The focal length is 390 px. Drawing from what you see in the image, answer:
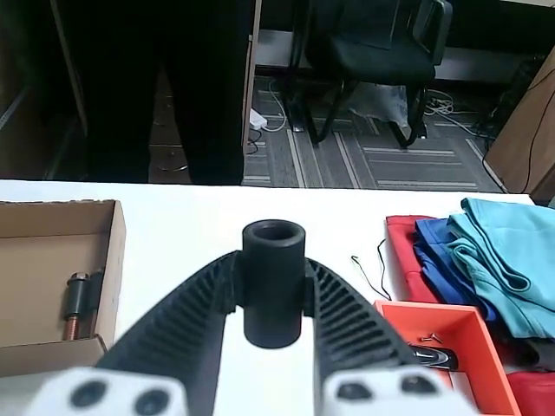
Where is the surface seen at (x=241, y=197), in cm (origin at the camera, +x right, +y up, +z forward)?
(-5.7, 1.4, 50.9)

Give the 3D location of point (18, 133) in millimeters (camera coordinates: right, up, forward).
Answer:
(-973, 274, 1427)

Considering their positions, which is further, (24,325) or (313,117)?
(313,117)

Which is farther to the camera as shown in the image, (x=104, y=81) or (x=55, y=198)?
(x=104, y=81)

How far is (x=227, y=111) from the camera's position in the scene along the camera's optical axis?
1.012 meters

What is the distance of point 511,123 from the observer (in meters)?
1.937

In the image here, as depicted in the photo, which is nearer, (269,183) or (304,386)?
(304,386)

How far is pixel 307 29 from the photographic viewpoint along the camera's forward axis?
1.918 metres

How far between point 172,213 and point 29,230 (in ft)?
0.483

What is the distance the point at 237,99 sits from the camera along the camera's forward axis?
1.011 m

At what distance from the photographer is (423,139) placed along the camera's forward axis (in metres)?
2.080

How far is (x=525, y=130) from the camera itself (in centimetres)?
184.6

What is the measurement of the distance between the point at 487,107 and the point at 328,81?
103.6 cm

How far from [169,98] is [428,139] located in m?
1.404

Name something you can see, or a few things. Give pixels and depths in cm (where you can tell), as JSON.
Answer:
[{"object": "black cylindrical sleeve", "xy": [275, 251]}, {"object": "black office chair", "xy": [373, 44], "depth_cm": 178.9}, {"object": "grey carpet floor", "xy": [347, 159], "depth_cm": 186.2}]

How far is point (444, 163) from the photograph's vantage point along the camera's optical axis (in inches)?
77.13

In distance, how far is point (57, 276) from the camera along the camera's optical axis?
15.49 inches

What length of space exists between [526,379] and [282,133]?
170.4 cm
